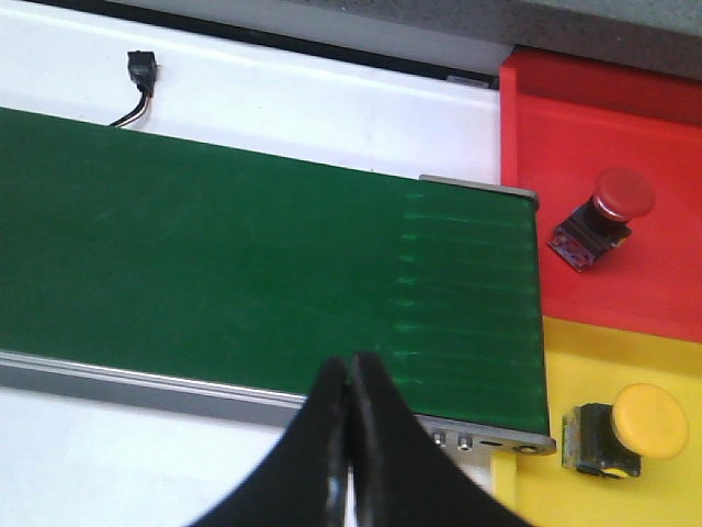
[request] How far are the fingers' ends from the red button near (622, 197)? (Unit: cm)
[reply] I'd put it at 29 centimeters.
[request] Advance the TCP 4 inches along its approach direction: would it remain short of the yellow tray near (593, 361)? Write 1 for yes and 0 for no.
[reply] 1
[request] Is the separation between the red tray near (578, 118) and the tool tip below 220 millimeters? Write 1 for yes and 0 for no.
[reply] 0
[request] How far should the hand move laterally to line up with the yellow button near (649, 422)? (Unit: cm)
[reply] My estimate is 15 centimeters right.
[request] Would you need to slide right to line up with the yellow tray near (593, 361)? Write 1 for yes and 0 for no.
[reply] 1
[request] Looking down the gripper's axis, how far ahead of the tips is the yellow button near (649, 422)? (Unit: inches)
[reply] 5 inches.
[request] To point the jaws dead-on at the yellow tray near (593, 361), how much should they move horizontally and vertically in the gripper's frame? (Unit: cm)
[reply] Go 16 centimeters right and 13 centimeters down.
